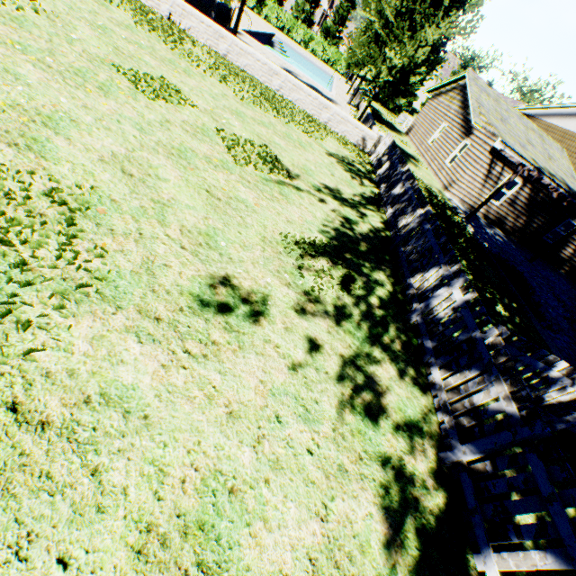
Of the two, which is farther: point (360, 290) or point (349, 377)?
point (360, 290)

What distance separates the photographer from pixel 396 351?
4.75m

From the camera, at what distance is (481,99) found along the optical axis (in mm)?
19375

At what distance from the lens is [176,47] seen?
9680 mm

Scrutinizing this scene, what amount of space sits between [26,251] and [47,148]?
6.47 feet

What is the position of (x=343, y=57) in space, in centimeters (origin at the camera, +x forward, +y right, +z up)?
(3609, 694, 2893)

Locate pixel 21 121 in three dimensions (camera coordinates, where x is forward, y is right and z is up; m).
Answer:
(3.98, -3.69, 2.29)

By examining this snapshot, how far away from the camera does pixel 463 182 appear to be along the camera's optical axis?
55.1ft

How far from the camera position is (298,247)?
5281 mm

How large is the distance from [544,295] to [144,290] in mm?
15912

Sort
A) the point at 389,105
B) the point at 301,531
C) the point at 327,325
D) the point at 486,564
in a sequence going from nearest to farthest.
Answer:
1. the point at 301,531
2. the point at 486,564
3. the point at 327,325
4. the point at 389,105

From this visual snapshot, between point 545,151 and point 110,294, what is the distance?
28596mm

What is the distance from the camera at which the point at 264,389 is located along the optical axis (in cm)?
314

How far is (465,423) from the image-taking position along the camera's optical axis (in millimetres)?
3701

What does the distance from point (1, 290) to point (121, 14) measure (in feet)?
37.6

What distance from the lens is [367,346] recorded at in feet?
14.7

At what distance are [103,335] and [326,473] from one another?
2.54m

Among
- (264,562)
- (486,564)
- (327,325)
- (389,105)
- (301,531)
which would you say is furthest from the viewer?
(389,105)

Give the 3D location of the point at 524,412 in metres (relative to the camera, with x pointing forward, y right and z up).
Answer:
(3.17, 2.60, -1.37)

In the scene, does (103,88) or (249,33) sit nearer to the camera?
(103,88)

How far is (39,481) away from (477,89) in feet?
90.9

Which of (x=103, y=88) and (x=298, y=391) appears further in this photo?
(x=103, y=88)

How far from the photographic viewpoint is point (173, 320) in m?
3.15
